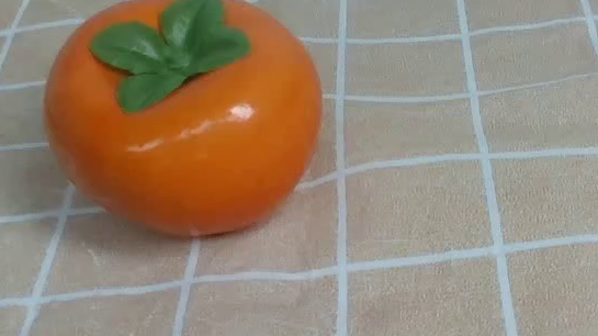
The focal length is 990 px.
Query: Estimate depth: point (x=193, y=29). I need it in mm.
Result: 317 millimeters
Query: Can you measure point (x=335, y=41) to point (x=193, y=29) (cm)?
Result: 9.4 centimeters
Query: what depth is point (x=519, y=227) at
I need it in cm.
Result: 30.4 centimeters
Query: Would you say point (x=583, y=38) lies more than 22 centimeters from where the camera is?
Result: Yes
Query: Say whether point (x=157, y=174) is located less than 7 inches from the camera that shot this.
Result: No
